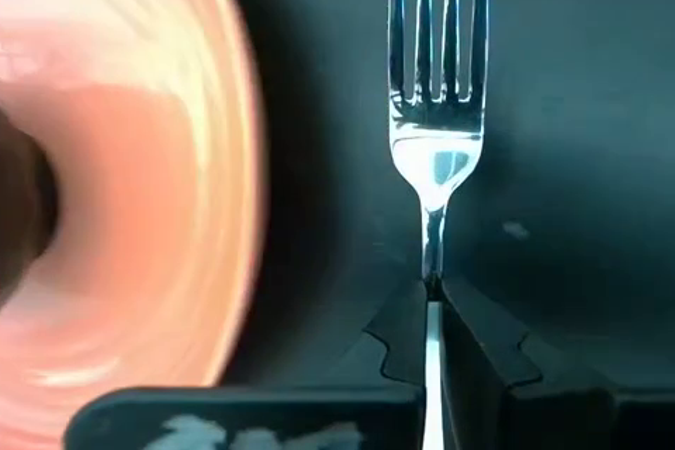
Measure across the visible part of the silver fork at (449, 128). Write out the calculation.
Physical size ≈ 2.4 cm
Opposite edges: (390, 128), (483, 128)
Size in the image = 483 − 390 = 93 px
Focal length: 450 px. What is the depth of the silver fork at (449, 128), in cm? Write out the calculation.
Depth = focal length × physical size / size in the image = 450 × 2.4 / 93 = 11.6 cm
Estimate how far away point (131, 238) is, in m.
0.17
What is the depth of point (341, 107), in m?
0.14
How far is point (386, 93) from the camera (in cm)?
13.8
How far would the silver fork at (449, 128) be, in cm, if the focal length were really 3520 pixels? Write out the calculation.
Depth = focal length × physical size / size in the image = 3520 × 2.4 / 93 = 90.8 cm
